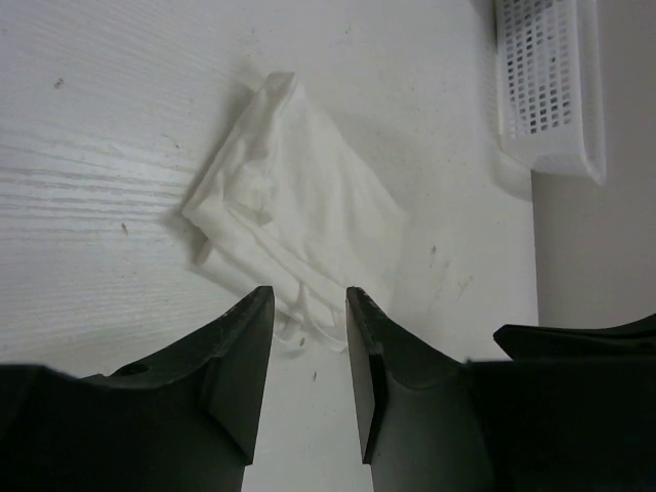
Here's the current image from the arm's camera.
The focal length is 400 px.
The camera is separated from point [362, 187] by 27.9cm.
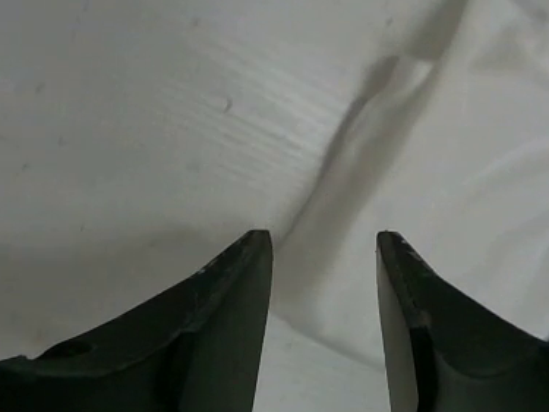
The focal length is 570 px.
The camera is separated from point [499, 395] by 4.3cm.
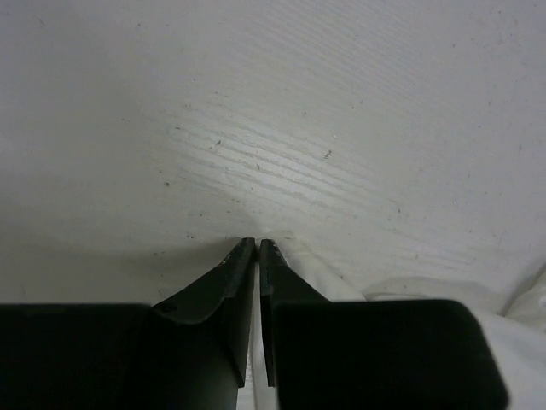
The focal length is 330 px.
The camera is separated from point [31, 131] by 12.0cm.
